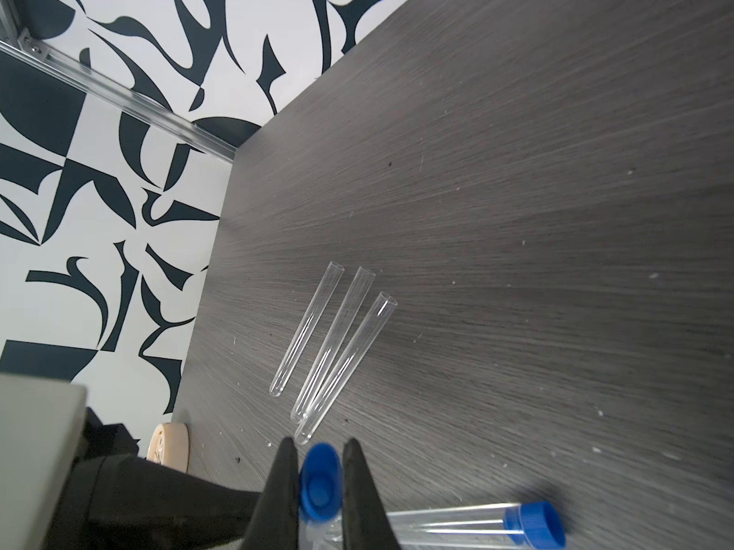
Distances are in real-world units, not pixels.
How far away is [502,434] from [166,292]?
26.47 inches

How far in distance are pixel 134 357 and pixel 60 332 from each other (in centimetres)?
12.8

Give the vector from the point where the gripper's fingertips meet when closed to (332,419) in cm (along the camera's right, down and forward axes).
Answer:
(-2.0, 6.3, 16.6)

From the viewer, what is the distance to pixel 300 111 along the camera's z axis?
47.4cm

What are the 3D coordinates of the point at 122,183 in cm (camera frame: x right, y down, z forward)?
(-48.6, -17.0, 56.0)

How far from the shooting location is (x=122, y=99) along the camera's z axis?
545 millimetres

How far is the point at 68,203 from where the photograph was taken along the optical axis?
501 millimetres

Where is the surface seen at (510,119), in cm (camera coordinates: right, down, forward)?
(9.1, -9.3, 21.1)

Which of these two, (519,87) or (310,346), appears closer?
(519,87)

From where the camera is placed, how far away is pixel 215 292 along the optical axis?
0.58 meters

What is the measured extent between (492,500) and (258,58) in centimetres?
56.4

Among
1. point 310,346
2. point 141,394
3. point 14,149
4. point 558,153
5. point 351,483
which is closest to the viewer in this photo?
point 351,483

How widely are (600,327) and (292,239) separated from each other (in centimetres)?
31.5

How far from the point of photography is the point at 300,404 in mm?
284

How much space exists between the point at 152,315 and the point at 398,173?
0.60 m

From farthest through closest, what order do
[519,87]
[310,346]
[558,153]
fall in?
[310,346] → [519,87] → [558,153]

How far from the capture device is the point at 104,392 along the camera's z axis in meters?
0.54

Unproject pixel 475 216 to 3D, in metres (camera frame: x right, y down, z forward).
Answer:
(0.070, -0.036, 0.213)

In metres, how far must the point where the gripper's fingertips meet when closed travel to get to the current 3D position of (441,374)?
0.12

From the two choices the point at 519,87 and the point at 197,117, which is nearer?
the point at 519,87

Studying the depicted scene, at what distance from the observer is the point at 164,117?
59.4cm

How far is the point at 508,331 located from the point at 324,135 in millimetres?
324

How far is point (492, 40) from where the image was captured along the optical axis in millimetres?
238

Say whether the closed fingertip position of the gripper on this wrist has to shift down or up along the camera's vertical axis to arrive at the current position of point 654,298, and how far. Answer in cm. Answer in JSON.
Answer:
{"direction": "up", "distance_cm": 4.2}

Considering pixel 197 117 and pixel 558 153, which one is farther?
pixel 197 117

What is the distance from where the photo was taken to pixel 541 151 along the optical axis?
7.57 inches

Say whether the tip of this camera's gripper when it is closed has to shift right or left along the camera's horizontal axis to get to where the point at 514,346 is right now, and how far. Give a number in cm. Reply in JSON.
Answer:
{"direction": "right", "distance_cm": 8.8}
